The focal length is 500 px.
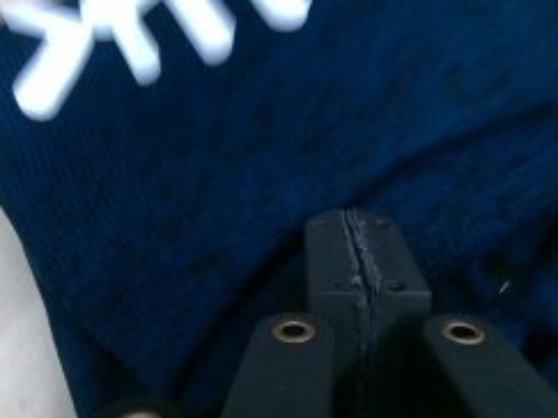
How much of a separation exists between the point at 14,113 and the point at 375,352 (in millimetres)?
105

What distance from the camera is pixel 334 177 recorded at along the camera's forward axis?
0.407 ft

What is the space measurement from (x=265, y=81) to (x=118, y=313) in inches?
3.22

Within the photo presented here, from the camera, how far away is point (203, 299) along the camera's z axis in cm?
10.5

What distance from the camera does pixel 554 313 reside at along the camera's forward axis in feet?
0.377

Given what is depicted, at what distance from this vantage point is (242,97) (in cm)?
15.0

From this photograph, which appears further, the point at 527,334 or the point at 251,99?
the point at 251,99

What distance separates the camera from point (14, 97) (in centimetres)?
13.0

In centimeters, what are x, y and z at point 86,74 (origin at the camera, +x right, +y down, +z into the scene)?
(-5.5, -3.9, 14.7)

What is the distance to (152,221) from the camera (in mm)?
117

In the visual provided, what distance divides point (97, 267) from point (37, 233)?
0.016m

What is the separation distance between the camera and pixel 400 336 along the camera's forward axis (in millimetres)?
80

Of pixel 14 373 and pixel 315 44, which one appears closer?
pixel 14 373

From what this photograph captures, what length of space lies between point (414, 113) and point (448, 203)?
0.042 m

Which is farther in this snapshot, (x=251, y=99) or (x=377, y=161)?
(x=251, y=99)

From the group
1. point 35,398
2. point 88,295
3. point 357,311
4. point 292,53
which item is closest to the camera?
point 357,311

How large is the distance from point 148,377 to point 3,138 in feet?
0.227

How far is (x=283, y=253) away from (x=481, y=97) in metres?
0.081

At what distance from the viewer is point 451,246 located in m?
0.105

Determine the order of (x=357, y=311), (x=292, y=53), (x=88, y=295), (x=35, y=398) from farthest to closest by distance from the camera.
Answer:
1. (x=292, y=53)
2. (x=35, y=398)
3. (x=88, y=295)
4. (x=357, y=311)

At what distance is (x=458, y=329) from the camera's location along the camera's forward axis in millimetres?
72

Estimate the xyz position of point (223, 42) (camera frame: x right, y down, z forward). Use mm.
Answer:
(-17, -52, 157)

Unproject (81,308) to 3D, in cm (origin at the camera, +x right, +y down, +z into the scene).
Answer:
(-4.1, 2.1, 10.6)
